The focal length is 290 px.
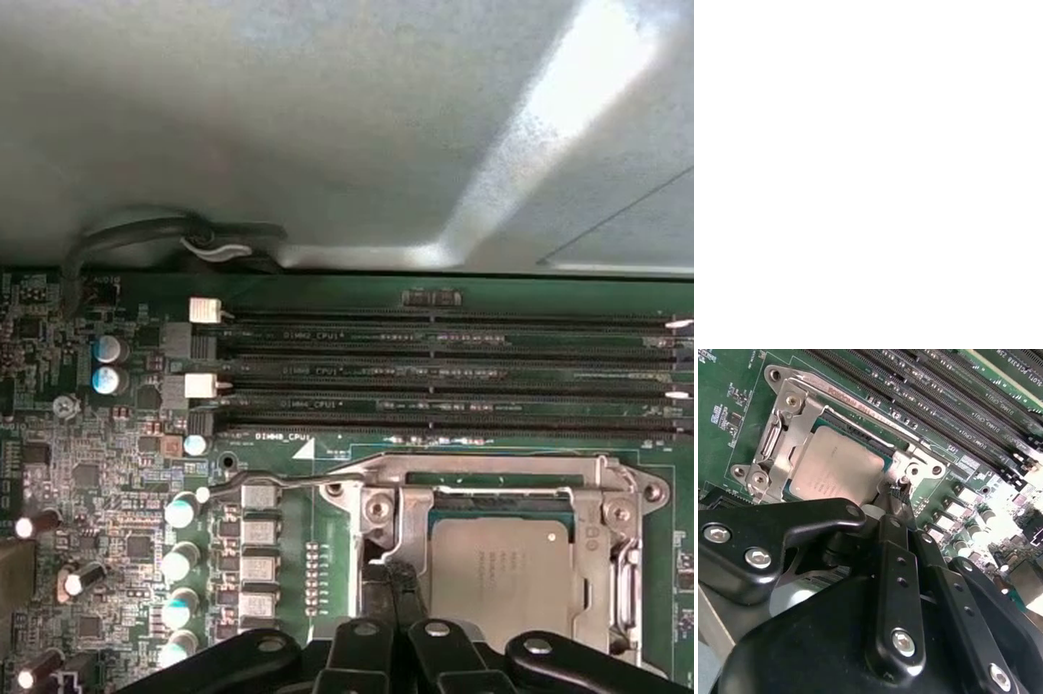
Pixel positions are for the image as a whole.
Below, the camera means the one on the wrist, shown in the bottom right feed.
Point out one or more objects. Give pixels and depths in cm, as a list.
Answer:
- cpu cover (783, 429): 14.0 cm
- motherboard (715, 421): 14.4 cm

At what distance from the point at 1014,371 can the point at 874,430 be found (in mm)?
70

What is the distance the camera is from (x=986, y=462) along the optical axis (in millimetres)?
151

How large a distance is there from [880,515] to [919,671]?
8.8 centimetres

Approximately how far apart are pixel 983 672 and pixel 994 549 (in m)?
0.13

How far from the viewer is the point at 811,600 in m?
0.07

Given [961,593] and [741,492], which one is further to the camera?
[741,492]

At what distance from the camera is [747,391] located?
136 mm

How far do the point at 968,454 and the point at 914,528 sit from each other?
1.99 inches

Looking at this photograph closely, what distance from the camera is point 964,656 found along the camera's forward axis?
0.232 ft

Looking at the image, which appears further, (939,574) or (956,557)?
(956,557)

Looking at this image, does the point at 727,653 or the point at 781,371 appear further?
the point at 781,371

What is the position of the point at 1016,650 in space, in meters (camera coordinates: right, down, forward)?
(0.048, 0.042, 0.092)

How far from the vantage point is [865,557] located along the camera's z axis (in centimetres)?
11.2

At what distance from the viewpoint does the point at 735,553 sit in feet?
0.23

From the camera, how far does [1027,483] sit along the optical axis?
141 mm

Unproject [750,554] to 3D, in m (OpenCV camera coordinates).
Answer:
(-0.031, 0.009, 0.073)

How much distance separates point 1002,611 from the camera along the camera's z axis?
10.1cm
